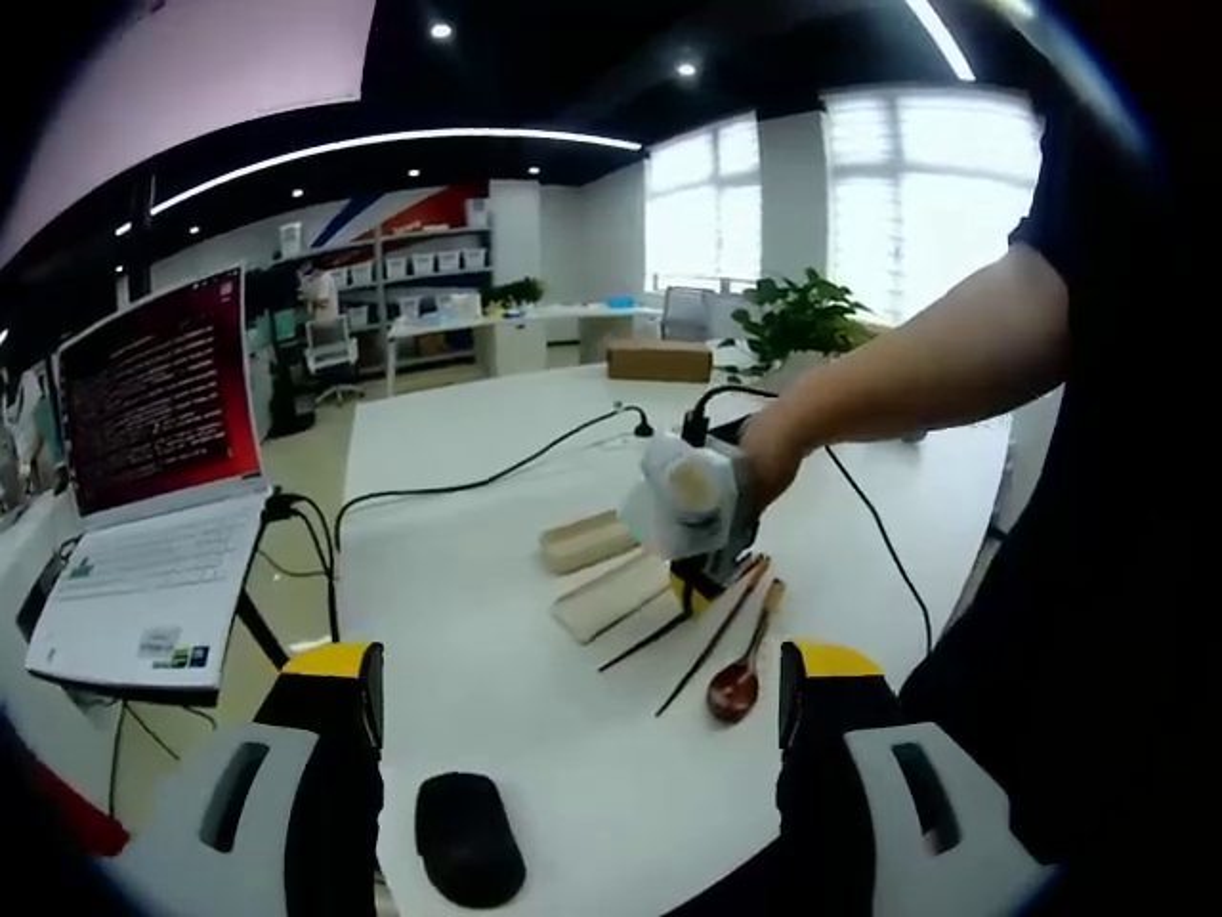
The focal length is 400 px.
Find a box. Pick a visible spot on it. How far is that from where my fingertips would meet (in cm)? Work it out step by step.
Where the fingertips would meet: at (590, 618), depth ≈ 12.4 cm
Box: at (659, 362), depth ≈ 111.4 cm
Ahead = object depth - fingertip depth = 111.4 - 12.4 = 99.0 cm
Right of the fingertips ≈ 17.8 cm
Down from the fingertips ≈ -33.6 cm
Straight-line distance = sqrt(ahead^2 + right^2 + down^2) = sqrt(99.0^2 + 17.8^2 + (-33.6)^2) = 106.1 cm
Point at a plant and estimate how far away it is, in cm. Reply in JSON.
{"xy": [804, 316], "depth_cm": 99.3}
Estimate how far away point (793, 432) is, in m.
0.240
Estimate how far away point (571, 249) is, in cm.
539.9
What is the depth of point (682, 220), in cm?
357.2
